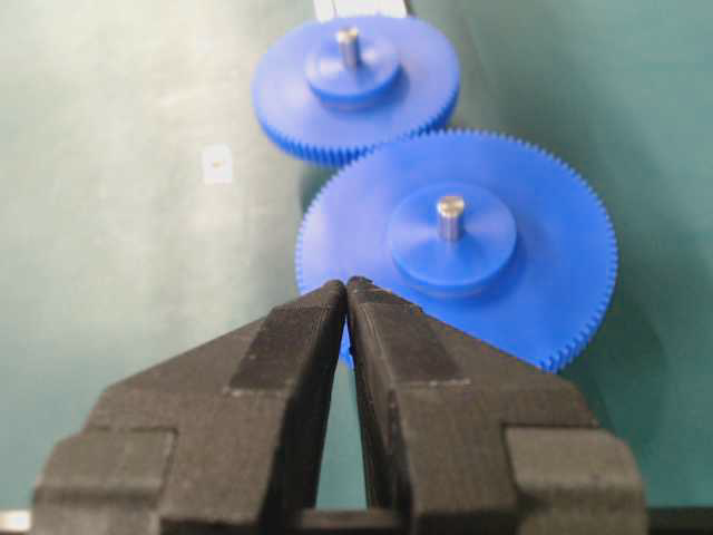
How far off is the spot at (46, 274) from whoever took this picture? Approximately 16.8 inches.
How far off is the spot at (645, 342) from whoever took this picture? Approximately 14.0 inches.
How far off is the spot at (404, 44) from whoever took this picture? Approximately 16.9 inches.
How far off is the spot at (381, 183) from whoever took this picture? Approximately 14.2 inches.
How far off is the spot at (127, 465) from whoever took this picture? Approximately 2.8 inches.
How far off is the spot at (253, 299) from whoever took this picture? Approximately 15.7 inches.
